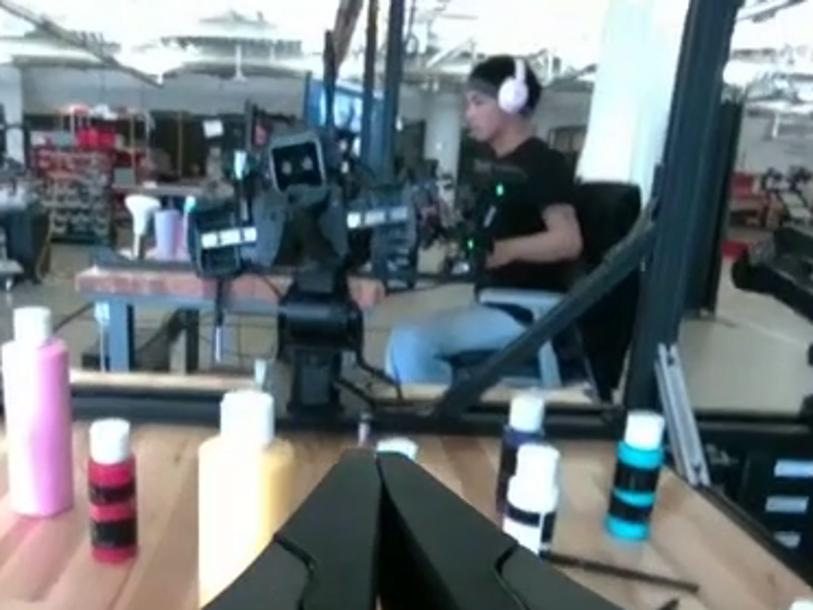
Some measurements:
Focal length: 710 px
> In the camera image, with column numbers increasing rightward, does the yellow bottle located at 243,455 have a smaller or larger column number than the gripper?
Smaller.
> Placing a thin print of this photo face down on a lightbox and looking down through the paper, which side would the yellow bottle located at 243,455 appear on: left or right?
Right.
